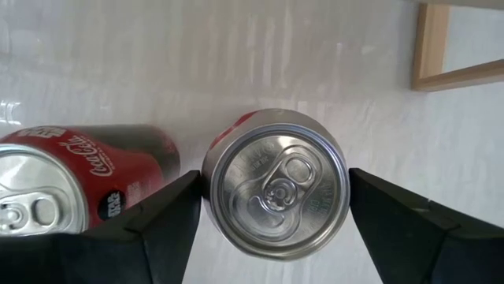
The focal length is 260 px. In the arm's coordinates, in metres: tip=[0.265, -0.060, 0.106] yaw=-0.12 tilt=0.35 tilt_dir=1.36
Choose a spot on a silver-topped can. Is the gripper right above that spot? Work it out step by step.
Silver-topped can: pixel (276, 185)
Going straight down, the gripper lands at: (274, 184)
Gap right in the picture ~ -0.001 m
Gap up in the picture ~ 0.002 m
Picture right, in the arm's axes = (cos(yaw), sin(yaw)) = (cos(-0.12), sin(-0.12)) = (0.993, -0.120)
Picture up, in the arm's axes = (-sin(yaw), cos(yaw)) = (0.120, 0.993)
Move = gap right * picture right + gap up * picture up = -0.001 * (0.993, -0.120) + 0.002 * (0.120, 0.993) = (-0.001, 0.002) m
Goal = tip + move = (0.265, -0.060) + (-0.001, 0.002) = (0.264, -0.058) m
Distance to move = sqrt((-0.001)**2 + 0.002**2) = 0.002 m
Lined up (within 0.02 m)? 0.002 < 0.02, so yes
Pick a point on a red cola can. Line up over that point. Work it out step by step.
Red cola can: pixel (75, 177)
Going straight down, the gripper lands at: (274, 184)
Gap right in the picture ~ -0.074 m
Gap up in the picture ~ 0.005 m
Picture right, in the arm's axes = (cos(yaw), sin(yaw)) = (cos(-0.12), sin(-0.12)) = (0.993, -0.120)
Picture up, in the arm's axes = (-sin(yaw), cos(yaw)) = (0.120, 0.993)
Move = gap right * picture right + gap up * picture up = -0.074 * (0.993, -0.120) + 0.005 * (0.120, 0.993) = (-0.073, 0.014) m
Goal = tip + move = (0.265, -0.060) + (-0.073, 0.014) = (0.192, -0.046) m
Distance to move = sqrt((-0.073)**2 + 0.014**2) = 0.074 m
Lined up to begin with (within 0.02 m)? 0.074 >= 0.02, so no
